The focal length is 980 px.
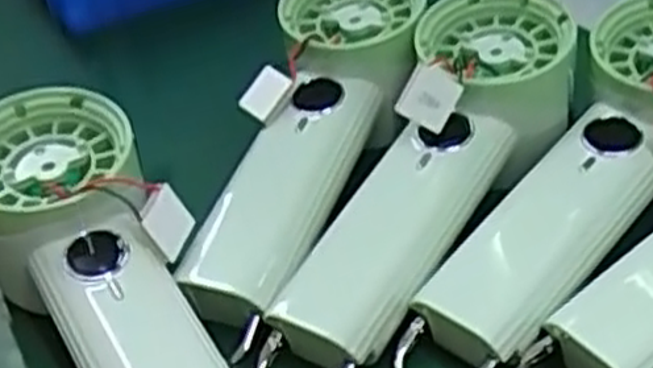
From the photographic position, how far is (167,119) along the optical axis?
663 mm

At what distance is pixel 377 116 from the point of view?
0.403 meters

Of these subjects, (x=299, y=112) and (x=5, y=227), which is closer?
(x=5, y=227)

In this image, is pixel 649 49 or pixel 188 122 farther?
pixel 188 122

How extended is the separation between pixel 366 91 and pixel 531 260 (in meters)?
0.108

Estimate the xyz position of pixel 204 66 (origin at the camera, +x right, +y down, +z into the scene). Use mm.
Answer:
(-74, -71, 598)

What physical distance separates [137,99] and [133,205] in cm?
31.4

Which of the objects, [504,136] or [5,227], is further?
[504,136]

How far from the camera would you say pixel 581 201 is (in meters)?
0.344

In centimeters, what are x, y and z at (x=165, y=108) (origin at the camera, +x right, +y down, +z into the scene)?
(-10.7, -5.0, 65.3)

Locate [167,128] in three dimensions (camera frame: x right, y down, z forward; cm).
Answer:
(-10.9, -3.8, 67.5)

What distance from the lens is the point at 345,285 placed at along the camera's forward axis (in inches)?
12.82

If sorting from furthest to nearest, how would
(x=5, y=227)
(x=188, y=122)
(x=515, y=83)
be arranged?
1. (x=188, y=122)
2. (x=515, y=83)
3. (x=5, y=227)

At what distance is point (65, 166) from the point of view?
1.185 ft

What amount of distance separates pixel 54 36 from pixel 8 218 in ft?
0.838

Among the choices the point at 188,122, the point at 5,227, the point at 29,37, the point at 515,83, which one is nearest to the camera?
the point at 5,227

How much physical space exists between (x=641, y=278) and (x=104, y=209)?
0.184 meters

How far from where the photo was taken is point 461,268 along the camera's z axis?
338 millimetres

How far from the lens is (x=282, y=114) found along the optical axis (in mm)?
384

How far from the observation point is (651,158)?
353 millimetres

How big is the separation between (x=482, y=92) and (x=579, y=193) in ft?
0.176

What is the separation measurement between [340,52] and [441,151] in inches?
2.43

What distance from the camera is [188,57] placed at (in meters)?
0.588
